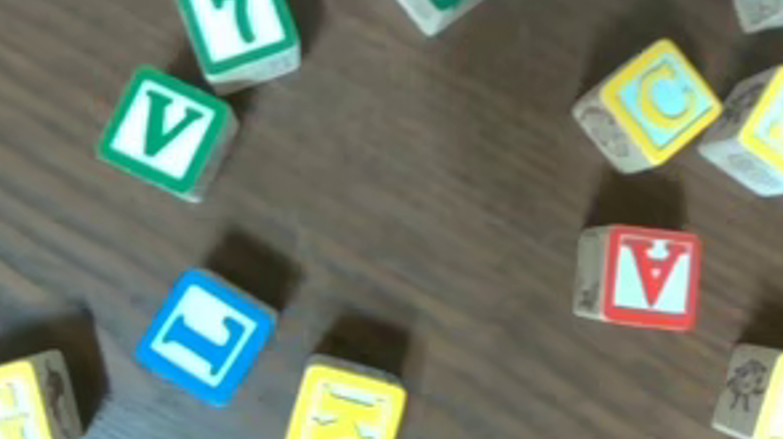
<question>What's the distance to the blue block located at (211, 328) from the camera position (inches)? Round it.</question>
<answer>The blue block located at (211, 328) sits about 10 inches away.</answer>
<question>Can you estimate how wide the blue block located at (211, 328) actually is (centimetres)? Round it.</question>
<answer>Approximately 3 centimetres.</answer>
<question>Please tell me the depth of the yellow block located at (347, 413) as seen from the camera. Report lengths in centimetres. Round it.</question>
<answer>25 centimetres.</answer>
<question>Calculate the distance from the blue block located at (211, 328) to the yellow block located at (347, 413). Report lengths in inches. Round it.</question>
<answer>I get 2 inches.</answer>
